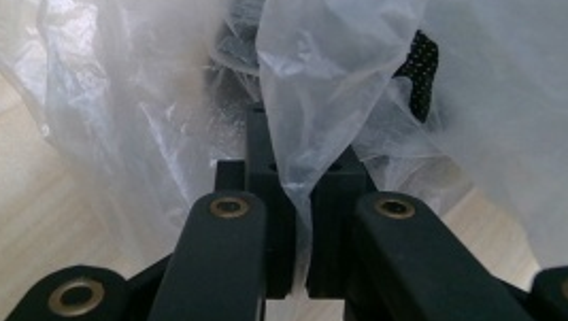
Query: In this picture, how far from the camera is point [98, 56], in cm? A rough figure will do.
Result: 11 centimetres.
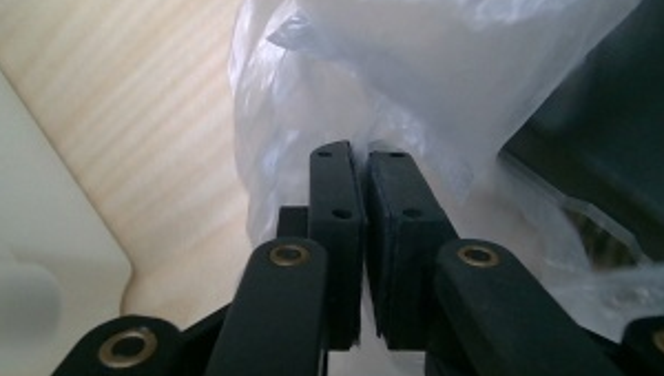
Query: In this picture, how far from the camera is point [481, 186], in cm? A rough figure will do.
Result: 12 centimetres.
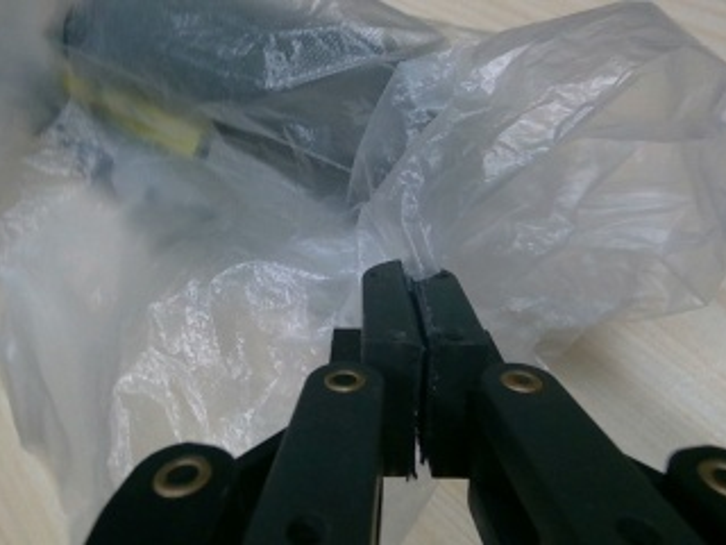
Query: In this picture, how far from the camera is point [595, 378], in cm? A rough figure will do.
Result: 17 centimetres.
